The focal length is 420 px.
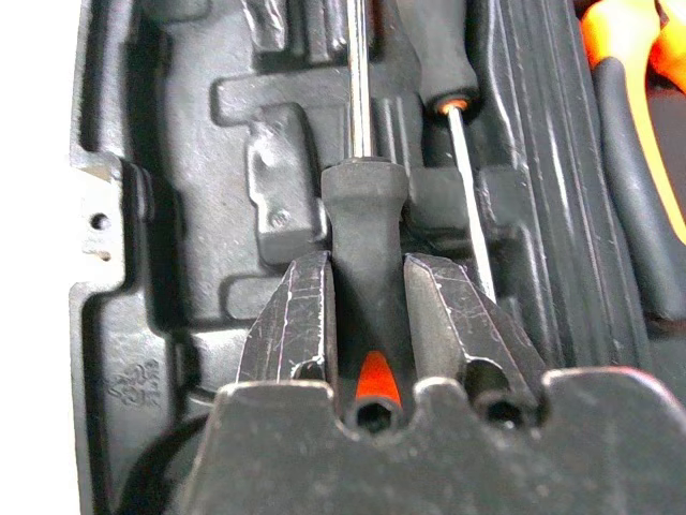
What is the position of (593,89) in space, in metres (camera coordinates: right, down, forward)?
(0.077, -0.051, 0.127)

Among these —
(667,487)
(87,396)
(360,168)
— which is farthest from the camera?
(87,396)

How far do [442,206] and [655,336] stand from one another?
0.228ft

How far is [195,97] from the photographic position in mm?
148

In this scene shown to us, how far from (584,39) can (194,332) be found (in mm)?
153

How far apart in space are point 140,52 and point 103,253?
7.3cm

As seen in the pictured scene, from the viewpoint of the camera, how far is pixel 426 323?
7.8cm

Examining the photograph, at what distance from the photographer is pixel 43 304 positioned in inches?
5.31

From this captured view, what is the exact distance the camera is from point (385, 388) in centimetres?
7.7

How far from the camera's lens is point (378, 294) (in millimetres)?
91

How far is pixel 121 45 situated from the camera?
137 mm

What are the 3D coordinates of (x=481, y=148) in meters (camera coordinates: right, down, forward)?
(0.047, -0.036, 0.138)

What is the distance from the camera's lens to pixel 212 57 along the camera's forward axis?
0.495 ft

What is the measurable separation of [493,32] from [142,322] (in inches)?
5.44

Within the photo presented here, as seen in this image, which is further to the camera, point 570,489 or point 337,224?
point 337,224

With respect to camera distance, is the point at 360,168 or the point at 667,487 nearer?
the point at 667,487

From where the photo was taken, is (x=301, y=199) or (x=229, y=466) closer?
(x=229, y=466)

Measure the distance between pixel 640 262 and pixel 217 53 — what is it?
153 mm

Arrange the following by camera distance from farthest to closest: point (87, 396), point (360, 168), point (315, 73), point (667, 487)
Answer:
point (315, 73)
point (87, 396)
point (360, 168)
point (667, 487)

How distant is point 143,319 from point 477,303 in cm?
9.6

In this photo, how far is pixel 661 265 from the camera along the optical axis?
0.116 metres

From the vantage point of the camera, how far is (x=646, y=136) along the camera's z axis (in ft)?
0.405

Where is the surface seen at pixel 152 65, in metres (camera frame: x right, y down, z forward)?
(-0.066, -0.068, 0.148)
